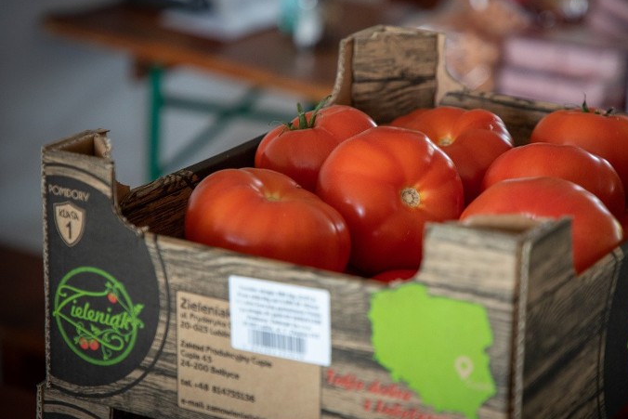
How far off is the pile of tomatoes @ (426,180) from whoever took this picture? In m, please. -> 0.911 meters
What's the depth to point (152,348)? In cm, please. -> 87.0 centimeters
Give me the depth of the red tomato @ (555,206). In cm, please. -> 85.7 centimeters
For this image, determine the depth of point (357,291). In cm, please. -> 82.3 centimeters
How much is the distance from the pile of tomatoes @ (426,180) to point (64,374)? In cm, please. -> 23.8 centimeters
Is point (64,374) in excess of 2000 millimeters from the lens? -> no
